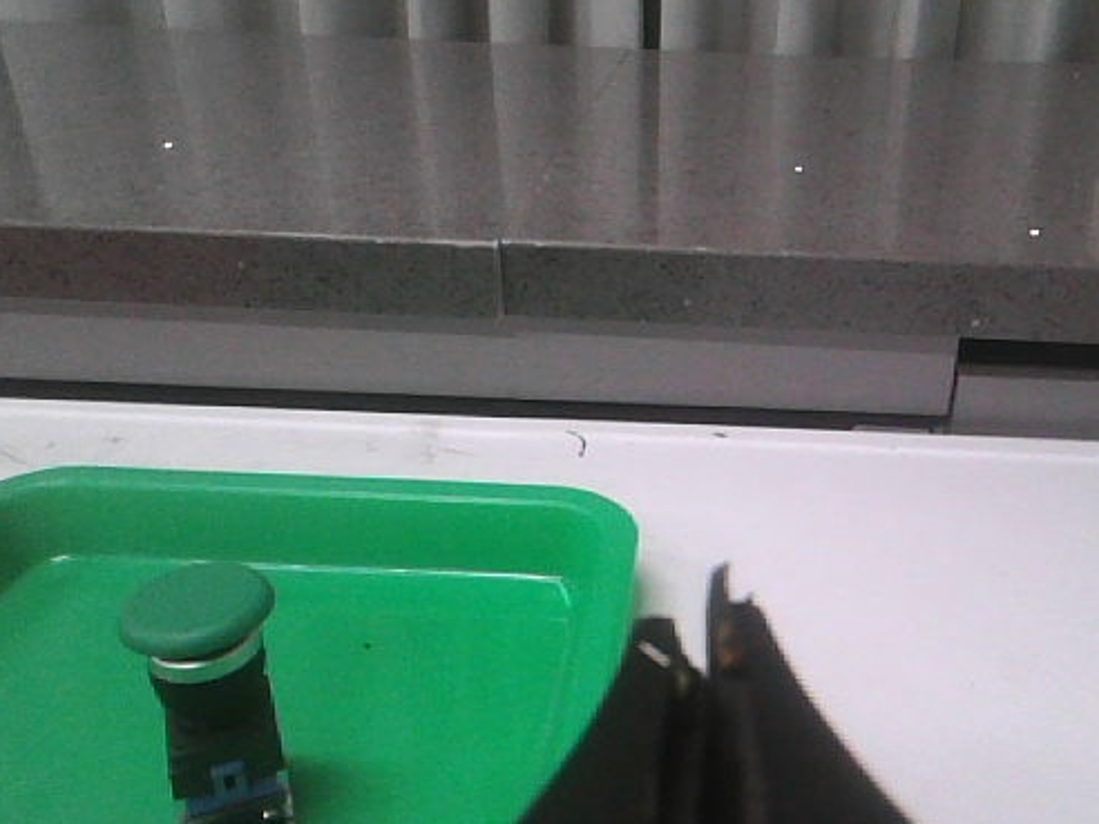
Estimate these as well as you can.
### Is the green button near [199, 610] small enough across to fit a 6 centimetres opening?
Yes.

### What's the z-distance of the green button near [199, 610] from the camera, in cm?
29.2

